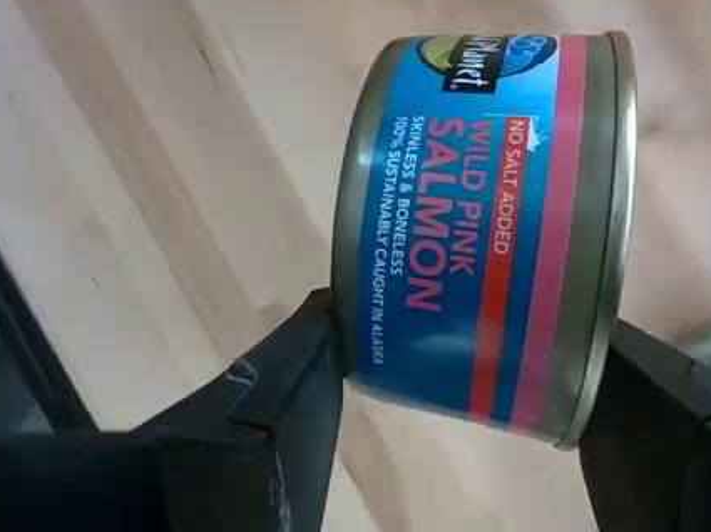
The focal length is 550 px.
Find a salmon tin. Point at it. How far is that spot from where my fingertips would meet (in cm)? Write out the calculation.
Where the fingertips would meet: at (458, 320), depth: about 10.9 cm
Salmon tin: at (485, 223), depth: about 8.1 cm
Forward = object depth - fingertip depth = 8.1 - 10.9 = -2.8 cm
Right of the fingertips: about 0.1 cm
Down from the fingertips: about -1.9 cm
Distance = sqrt(forward^2 + right^2 + down^2) = sqrt((-2.8)^2 + 0.1^2 + (-1.9)^2) = 3.4 cm
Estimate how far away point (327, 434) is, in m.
0.083
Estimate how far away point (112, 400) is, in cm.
25.8
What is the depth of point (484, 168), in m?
0.083
